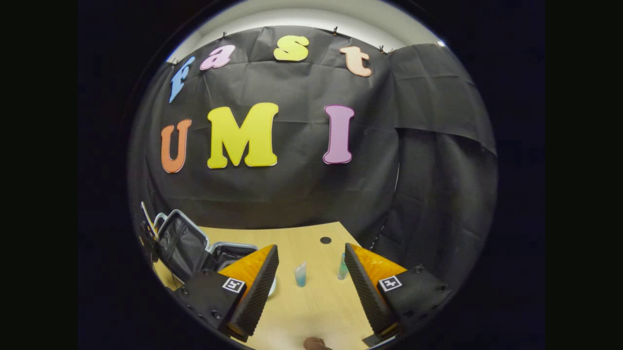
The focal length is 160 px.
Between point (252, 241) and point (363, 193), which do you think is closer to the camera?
point (252, 241)

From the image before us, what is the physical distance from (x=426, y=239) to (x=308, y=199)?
29.31 inches

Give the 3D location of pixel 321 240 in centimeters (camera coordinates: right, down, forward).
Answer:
(3.0, 34.4, 65.9)

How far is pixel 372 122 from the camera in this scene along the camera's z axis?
0.75m

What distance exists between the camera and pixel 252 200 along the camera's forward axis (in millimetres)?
670

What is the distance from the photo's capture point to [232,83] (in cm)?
51.7

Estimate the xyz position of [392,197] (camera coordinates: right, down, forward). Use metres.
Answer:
(0.508, 0.152, 0.891)

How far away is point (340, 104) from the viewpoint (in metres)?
0.66

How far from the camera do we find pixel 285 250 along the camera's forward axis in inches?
22.85

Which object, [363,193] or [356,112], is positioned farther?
[363,193]

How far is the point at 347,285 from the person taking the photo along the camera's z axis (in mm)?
388

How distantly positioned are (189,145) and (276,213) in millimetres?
619

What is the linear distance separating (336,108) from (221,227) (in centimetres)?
92.9

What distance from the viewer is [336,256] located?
0.55 meters

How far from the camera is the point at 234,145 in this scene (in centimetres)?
59.6

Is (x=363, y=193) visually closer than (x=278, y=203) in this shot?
No

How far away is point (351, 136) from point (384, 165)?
0.975 ft

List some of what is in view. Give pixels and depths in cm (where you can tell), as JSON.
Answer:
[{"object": "small blue-tipped tube", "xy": [300, 275], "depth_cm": 34.6}, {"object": "light wooden table", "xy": [311, 301]}]
